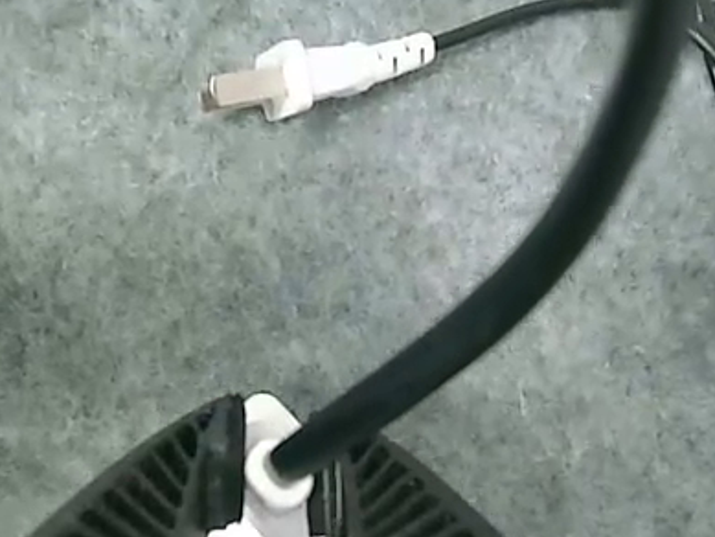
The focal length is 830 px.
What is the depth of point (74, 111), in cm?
18.1
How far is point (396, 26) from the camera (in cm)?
19.5
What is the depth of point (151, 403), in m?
0.174
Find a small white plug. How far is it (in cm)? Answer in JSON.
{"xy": [291, 78], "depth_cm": 16.9}
